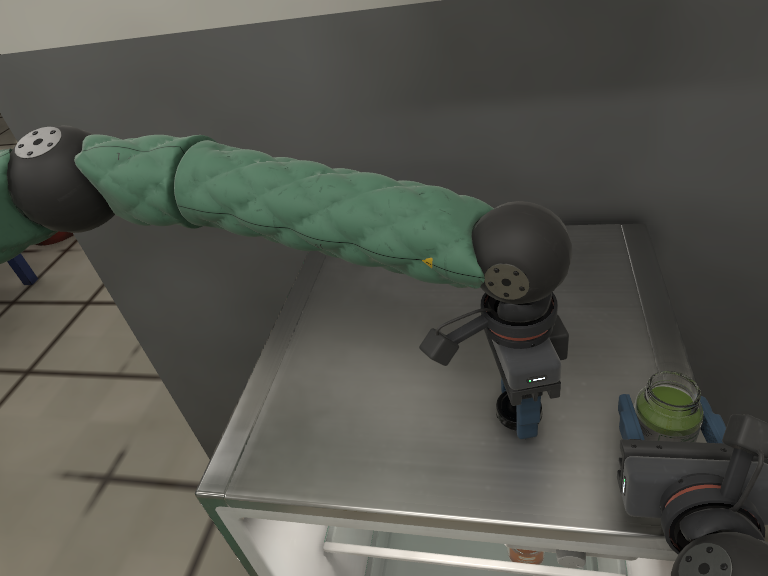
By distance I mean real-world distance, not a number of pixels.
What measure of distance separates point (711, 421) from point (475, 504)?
23.7 centimetres

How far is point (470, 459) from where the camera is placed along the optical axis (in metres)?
0.59

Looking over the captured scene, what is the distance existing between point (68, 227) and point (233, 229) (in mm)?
203

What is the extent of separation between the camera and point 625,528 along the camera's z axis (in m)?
0.51

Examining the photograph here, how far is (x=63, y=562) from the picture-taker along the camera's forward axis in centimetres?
150.0

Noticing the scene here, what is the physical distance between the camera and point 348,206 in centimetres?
48.6

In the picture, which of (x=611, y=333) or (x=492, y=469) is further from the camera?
(x=611, y=333)

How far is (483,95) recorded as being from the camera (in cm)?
79.8

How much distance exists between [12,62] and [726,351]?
1.33m

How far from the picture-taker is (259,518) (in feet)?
2.03

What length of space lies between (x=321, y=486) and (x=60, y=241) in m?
2.87

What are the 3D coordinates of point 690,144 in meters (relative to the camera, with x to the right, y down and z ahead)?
(0.438, -0.205, 0.791)

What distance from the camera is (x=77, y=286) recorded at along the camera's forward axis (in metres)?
2.55

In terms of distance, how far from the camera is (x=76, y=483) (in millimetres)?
1696

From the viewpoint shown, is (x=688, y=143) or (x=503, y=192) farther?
(x=503, y=192)

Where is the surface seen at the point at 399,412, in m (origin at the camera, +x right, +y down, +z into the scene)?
(0.018, 0.148, 0.656)

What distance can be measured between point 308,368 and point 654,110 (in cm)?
59.4

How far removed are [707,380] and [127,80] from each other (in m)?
1.17

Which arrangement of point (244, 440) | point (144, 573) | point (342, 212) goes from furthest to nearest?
point (144, 573) > point (244, 440) > point (342, 212)

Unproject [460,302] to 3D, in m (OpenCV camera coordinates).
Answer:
(0.109, 0.021, 0.791)

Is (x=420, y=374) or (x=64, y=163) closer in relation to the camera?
(x=64, y=163)

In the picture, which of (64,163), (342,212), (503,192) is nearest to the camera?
(342,212)

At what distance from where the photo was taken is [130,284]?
119.3cm
